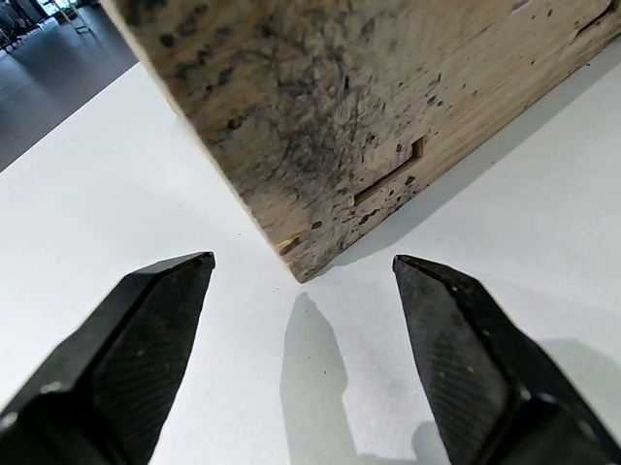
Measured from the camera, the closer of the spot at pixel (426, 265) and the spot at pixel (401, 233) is the spot at pixel (426, 265).
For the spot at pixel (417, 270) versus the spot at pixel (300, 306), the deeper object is the spot at pixel (300, 306).
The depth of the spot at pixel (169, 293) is 73 millimetres.
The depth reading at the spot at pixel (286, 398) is 118 millimetres.
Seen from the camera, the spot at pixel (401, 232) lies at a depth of 145 millimetres.
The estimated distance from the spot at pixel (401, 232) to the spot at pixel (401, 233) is 1 millimetre.
